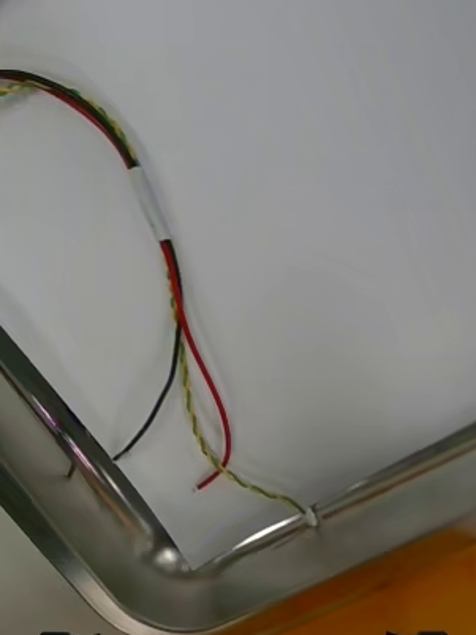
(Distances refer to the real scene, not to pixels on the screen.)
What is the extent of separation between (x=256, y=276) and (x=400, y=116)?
0.07m

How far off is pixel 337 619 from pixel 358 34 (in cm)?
20.7

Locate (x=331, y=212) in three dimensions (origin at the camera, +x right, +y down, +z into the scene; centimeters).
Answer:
(2.9, -3.3, 19.8)

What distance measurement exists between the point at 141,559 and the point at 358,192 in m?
0.16

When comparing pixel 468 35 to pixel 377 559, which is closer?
pixel 468 35

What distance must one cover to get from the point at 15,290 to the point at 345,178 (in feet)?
0.39

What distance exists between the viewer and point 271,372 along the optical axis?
21.8 cm

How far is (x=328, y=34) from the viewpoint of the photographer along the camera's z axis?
0.598ft

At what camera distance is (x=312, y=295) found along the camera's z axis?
0.21 metres

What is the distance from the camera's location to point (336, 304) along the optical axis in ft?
0.68

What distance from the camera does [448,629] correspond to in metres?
0.20

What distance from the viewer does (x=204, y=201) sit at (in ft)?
0.66

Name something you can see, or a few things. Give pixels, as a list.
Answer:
- cable (163, 236)

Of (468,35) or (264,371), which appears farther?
(264,371)

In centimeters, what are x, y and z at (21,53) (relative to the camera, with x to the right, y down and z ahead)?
(-6.5, -7.9, 19.1)

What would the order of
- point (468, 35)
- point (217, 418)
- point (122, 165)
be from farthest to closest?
point (217, 418) > point (122, 165) > point (468, 35)

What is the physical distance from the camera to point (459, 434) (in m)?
0.22

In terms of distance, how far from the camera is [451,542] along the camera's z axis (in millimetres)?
200
